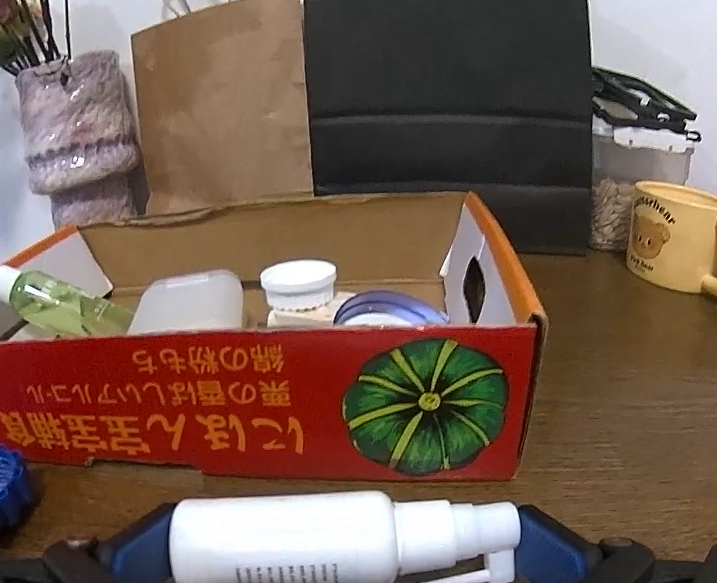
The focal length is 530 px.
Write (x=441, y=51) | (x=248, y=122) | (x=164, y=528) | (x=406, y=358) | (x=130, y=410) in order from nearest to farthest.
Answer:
(x=164, y=528), (x=406, y=358), (x=130, y=410), (x=441, y=51), (x=248, y=122)

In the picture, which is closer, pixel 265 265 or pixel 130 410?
pixel 130 410

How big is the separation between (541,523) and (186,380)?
13.4 centimetres

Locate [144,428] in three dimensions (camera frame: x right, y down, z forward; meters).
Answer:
(-0.089, 0.054, 0.200)

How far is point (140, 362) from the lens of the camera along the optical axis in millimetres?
186

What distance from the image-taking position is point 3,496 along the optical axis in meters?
0.17

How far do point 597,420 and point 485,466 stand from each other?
0.08m

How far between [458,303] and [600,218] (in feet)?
0.81

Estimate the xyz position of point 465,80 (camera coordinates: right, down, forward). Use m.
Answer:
(0.094, -0.191, 0.437)

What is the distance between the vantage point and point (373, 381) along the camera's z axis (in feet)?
0.59

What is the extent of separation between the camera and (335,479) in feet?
0.66

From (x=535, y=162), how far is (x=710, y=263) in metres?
0.18

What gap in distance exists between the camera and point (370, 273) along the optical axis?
40.9cm

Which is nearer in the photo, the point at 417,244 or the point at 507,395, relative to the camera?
the point at 507,395

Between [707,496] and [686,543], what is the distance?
0.03m

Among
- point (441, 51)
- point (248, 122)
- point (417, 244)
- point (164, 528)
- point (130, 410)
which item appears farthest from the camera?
point (248, 122)

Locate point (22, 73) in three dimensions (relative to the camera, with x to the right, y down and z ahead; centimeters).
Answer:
(-35.7, -25.7, 45.4)

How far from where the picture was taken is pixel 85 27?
55.4cm

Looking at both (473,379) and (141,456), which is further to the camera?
(141,456)

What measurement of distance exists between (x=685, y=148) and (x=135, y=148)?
0.58 m

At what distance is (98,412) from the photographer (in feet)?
0.65

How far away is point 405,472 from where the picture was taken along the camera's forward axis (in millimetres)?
198

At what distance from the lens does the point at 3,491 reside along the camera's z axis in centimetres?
17.3
